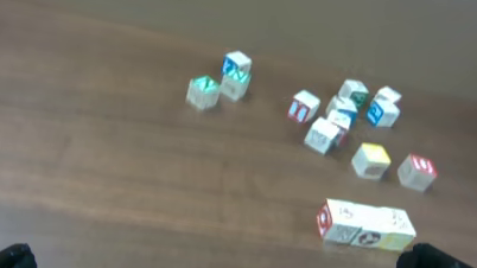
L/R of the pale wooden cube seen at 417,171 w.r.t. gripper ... right
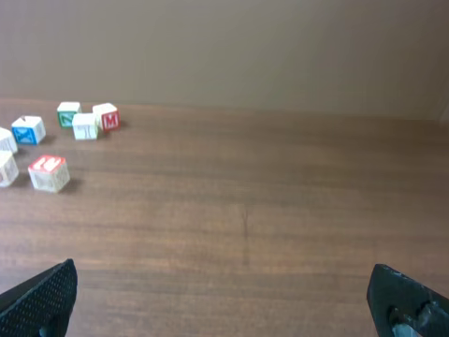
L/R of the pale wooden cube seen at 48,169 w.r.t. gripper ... left
